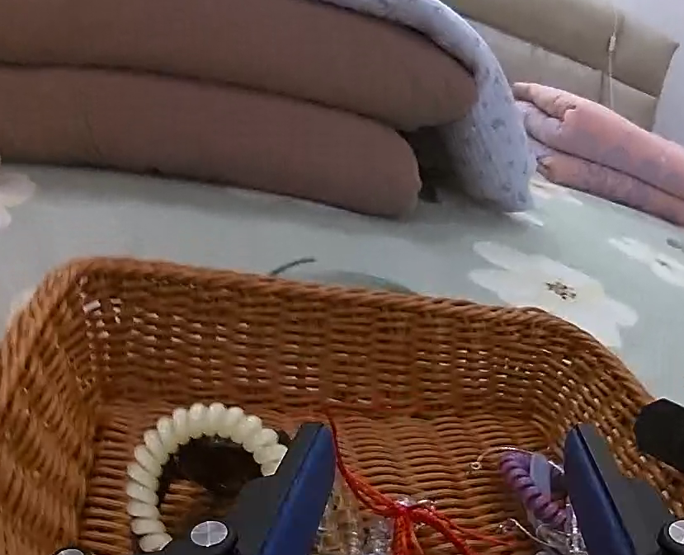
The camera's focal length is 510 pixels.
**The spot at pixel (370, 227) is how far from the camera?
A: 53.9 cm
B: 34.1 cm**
A: 53.9 cm

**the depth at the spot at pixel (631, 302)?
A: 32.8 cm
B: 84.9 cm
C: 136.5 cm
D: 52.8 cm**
D: 52.8 cm

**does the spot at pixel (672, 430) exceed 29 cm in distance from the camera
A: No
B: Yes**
A: No

